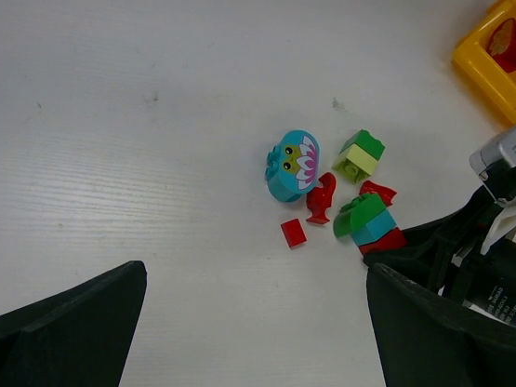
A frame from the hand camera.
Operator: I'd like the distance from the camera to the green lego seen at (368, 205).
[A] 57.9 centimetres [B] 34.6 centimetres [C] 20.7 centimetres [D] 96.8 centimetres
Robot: B
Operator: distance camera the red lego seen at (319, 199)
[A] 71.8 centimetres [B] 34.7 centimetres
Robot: B
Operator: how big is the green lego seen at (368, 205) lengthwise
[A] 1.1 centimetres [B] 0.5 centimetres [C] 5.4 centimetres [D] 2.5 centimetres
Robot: C
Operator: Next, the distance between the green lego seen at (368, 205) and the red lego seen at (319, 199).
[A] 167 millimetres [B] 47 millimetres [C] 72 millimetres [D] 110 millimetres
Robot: B
